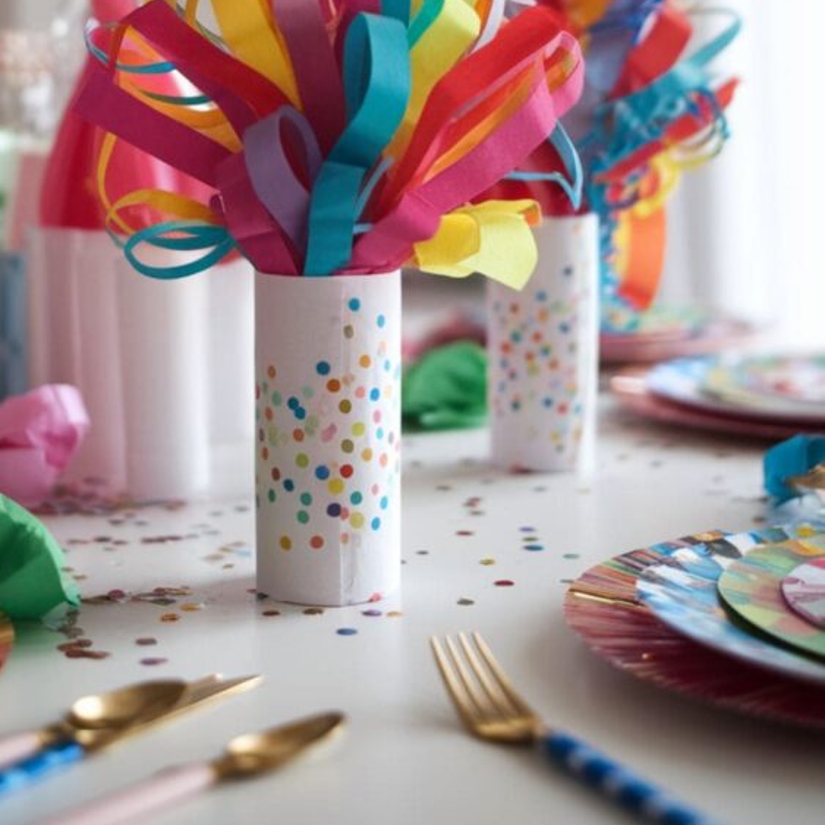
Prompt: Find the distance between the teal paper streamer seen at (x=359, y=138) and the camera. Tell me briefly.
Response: Around 694 mm.

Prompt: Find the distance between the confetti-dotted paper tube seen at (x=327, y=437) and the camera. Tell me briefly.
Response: Around 706 mm.

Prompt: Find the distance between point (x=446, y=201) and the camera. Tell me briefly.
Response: Around 716 mm.

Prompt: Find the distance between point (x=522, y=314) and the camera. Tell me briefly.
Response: Around 881 mm.

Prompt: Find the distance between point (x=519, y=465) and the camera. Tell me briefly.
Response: Around 891 mm.

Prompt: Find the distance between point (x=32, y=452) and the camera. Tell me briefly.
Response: Around 842 mm.

